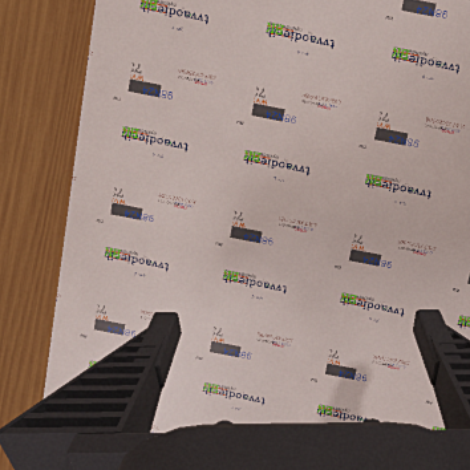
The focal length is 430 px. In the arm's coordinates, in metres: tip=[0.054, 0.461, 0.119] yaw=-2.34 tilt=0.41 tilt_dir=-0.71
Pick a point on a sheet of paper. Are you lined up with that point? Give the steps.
Sheet of paper: at (320, 190)
Spot straight below the gripper: (298, 299)
Error right in the picture ≈ 0.009 m
Error up in the picture ≈ 0.048 m
Picture right, in the arm's axes = (cos(yaw), sin(yaw)) = (cos(-2.34), sin(-2.34)) = (-0.696, -0.718)
Picture up, in the arm's axes = (-sin(yaw), cos(yaw)) = (0.718, -0.696)
Move = error right * picture right + error up * picture up = 0.009 * (-0.696, -0.718) + 0.048 * (0.718, -0.696) = (0.028, -0.040) m
New position = tip + move = (0.054, 0.461) + (0.028, -0.040) = (0.082, 0.421) m
Distance to move = sqrt(0.028^2 + (-0.040)^2) = 0.049 m
Lined up (within 0.02 m)? 0.049 >= 0.02, so no
